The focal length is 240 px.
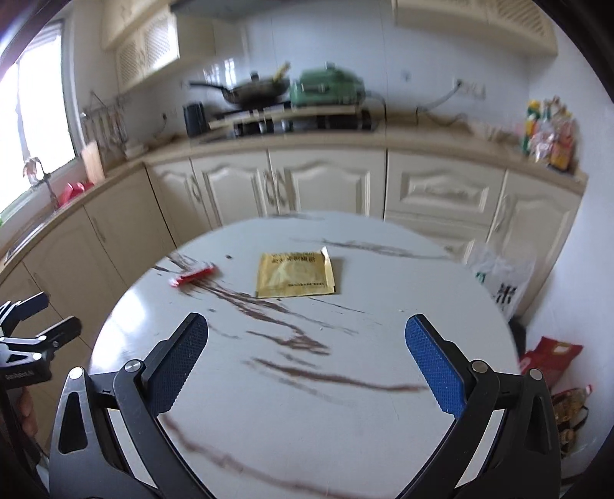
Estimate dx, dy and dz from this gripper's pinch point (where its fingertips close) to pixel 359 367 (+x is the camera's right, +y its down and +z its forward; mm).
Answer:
(56, 88, 90)

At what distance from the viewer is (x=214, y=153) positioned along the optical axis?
899 millimetres

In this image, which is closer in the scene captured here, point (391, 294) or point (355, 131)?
point (391, 294)

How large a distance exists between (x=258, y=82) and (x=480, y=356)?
3.722 feet

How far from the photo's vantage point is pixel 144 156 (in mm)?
1189

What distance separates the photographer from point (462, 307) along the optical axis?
0.836ft

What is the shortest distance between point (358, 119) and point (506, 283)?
3.033 feet

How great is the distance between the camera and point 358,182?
775mm

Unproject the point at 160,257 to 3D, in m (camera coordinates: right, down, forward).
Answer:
(-0.916, 0.070, 1.310)

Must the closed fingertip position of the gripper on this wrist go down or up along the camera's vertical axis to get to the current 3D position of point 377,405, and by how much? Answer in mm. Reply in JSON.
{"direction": "down", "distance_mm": 114}

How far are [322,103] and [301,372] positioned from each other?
85.3cm

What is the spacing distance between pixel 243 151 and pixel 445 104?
1040 mm

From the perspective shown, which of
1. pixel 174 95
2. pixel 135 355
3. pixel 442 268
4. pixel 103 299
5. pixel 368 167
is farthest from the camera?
pixel 174 95

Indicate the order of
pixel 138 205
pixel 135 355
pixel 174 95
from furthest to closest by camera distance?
pixel 174 95 → pixel 138 205 → pixel 135 355

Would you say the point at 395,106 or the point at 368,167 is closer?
the point at 368,167

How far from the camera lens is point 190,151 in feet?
3.05

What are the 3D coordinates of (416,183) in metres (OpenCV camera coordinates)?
(0.366, -0.208, 0.696)

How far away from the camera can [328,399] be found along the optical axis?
7.65 inches

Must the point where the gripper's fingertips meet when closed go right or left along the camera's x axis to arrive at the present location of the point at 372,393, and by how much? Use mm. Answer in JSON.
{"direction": "right", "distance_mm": 65}

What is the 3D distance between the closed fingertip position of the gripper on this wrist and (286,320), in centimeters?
15.9

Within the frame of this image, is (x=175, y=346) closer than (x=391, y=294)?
Yes

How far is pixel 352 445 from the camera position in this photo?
0.501 feet

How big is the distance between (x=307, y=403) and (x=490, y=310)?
0.862ft

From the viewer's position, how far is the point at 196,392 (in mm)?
202

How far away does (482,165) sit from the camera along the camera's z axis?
1.848 feet

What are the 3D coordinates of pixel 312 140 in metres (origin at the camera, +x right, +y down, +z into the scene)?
(0.029, -0.353, 0.733)

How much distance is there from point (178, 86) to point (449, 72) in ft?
5.80
